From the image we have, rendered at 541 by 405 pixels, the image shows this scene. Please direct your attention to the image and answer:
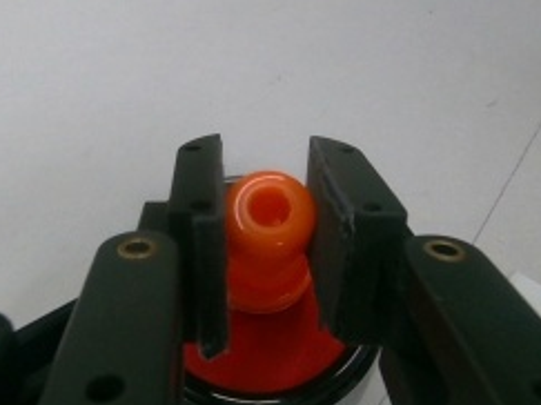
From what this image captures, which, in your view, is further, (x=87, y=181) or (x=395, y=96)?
(x=395, y=96)

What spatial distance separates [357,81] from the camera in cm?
18.7

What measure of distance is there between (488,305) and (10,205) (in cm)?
13.4

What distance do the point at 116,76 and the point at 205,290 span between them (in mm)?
126

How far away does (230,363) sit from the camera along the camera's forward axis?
0.11 meters

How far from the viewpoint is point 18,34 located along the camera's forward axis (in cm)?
18.6

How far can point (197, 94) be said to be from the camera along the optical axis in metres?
0.18

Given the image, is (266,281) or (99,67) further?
(99,67)

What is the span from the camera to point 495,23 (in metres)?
0.21

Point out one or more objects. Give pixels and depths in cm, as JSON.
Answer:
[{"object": "orange knob", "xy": [270, 216], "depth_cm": 9.9}]

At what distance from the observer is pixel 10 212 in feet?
0.46

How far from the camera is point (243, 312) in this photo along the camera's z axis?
11.4cm

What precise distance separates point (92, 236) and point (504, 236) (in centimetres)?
12.4

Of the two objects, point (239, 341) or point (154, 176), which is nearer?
point (239, 341)

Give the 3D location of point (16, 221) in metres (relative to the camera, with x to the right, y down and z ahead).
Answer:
(-0.076, 0.006, 0.139)

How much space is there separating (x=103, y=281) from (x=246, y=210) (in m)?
0.04

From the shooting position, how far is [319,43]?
198mm

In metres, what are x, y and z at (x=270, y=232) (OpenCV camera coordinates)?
(0.000, 0.006, 0.095)
